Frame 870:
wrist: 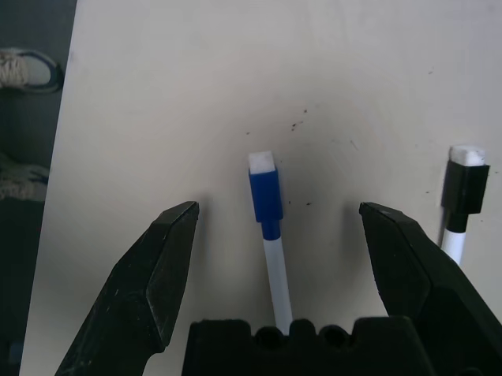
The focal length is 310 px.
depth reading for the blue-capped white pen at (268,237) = 15.2 cm
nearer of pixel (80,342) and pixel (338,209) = Pixel (80,342)
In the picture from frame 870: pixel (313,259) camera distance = 16.5 cm
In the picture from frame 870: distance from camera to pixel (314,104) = 13.7 cm
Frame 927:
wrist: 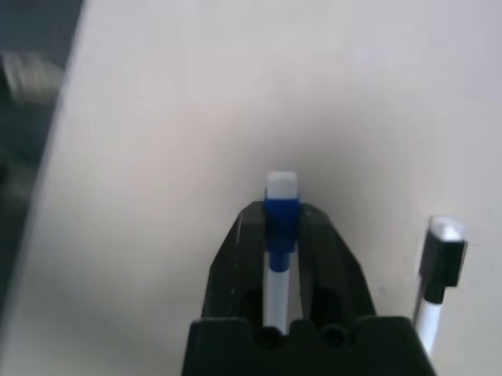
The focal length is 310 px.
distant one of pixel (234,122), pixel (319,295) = Pixel (234,122)
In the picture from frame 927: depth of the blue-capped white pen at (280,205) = 12.1 cm
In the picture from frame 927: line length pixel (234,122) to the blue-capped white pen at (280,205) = 4.4 cm
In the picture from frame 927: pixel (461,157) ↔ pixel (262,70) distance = 9.7 cm
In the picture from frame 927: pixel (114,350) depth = 17.4 cm
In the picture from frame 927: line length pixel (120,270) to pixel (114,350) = 5.2 cm
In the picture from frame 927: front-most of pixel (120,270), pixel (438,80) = Pixel (438,80)
